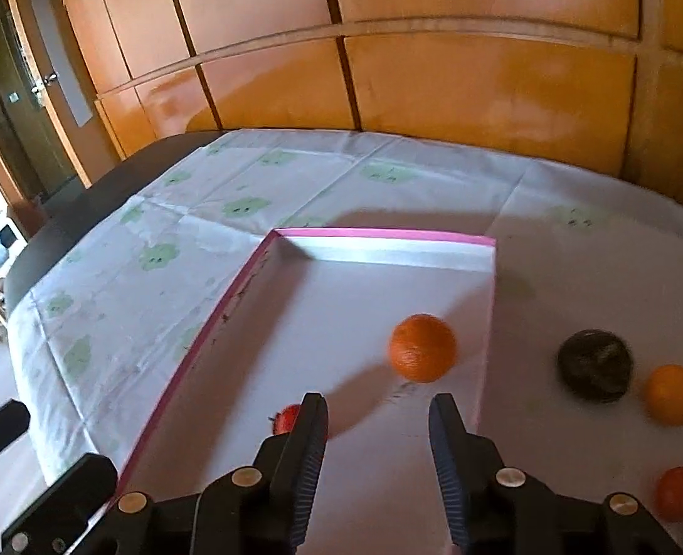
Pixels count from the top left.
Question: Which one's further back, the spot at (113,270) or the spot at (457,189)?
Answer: the spot at (113,270)

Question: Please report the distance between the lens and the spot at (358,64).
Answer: 0.466 metres

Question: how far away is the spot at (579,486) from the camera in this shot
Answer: 0.152 metres

